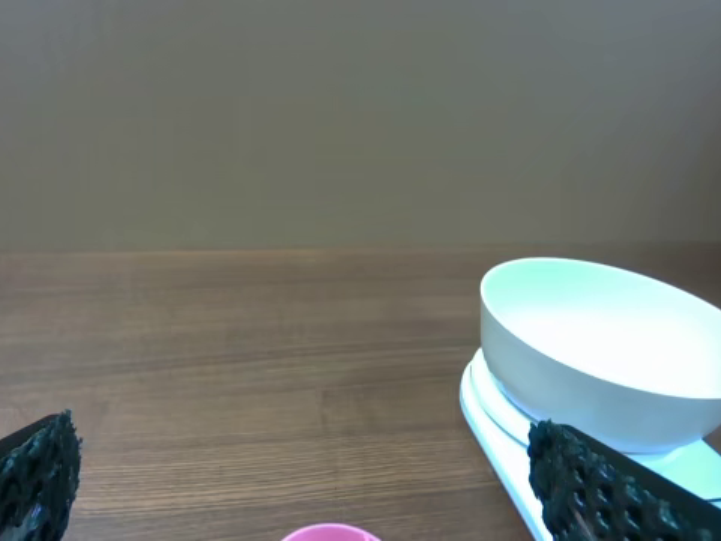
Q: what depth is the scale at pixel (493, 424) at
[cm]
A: 34.1cm
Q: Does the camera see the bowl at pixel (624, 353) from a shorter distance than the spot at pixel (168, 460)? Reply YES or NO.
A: NO
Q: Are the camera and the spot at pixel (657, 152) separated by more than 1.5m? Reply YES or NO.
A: NO
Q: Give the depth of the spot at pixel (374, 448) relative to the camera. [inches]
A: 13.4in
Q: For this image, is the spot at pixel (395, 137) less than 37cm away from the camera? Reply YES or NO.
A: NO
